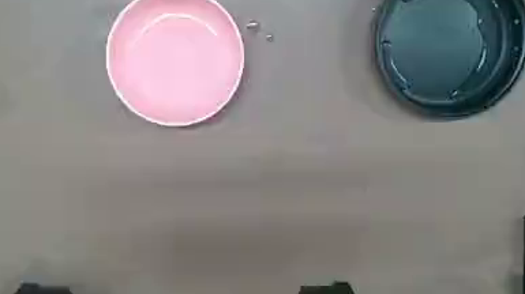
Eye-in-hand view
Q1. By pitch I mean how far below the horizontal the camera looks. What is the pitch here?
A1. 80°

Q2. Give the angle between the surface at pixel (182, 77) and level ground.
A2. 6°

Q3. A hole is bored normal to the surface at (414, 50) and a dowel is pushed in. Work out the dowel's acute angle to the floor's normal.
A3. 3°

